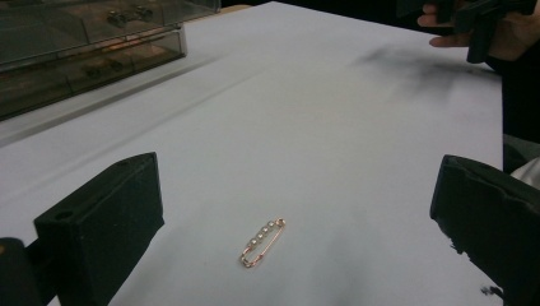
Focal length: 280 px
How far does the drawer box located at (77, 43) lie from the point of view of this shot?
~20.7 cm
How far is the spot at (334, 56) from where the picture was taken?
~41.8 cm
Estimate the distance between the camera and the spot at (271, 272).
~15.3 cm
Can you tell me which is farther away, the spot at (303, 28) or the spot at (349, 157)?
the spot at (303, 28)
Is the spot at (487, 186) nearer the camera than the spot at (59, 80) is?
yes
What's the depth to the spot at (172, 182)?
~19.9 cm
